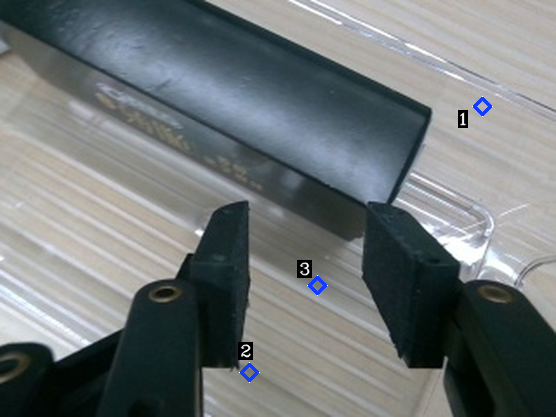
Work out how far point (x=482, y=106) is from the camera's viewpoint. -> 21.5 centimetres or so.
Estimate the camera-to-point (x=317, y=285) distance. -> It's roughly 18.3 centimetres from the lens.
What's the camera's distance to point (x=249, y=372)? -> It's roughly 17.1 centimetres from the lens.
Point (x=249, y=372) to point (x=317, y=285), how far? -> Straight line: 5.0 centimetres.
